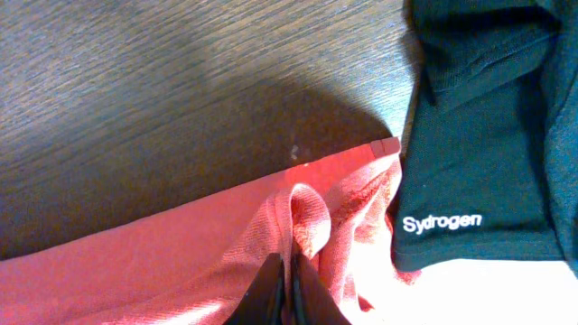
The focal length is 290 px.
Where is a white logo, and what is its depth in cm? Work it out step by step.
Pixel: (456, 221)
Edge pixels: (404, 226), (481, 220)
Apparent size = sqrt((481 - 404)^2 + (226 - 220)^2) = 77 px
Physical size: about 4.9 cm
Depth = focal length * physical size / apparent size = 290 * 4.9 / 77 = 18.5 cm
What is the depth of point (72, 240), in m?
0.207
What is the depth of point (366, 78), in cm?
15.1
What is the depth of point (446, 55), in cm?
13.2
